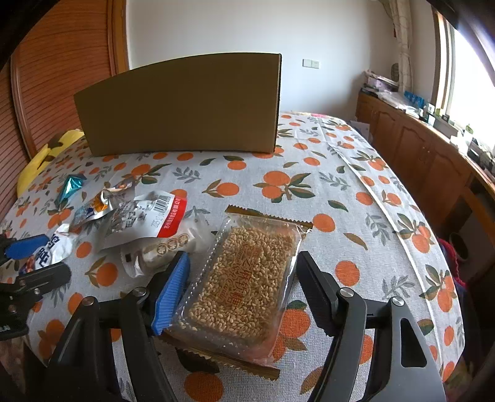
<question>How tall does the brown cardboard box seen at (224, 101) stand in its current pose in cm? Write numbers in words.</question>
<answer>Twelve centimetres.</answer>
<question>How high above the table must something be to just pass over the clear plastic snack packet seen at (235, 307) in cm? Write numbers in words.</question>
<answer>Two centimetres.</answer>
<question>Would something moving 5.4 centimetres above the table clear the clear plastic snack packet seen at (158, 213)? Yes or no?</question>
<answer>Yes.</answer>
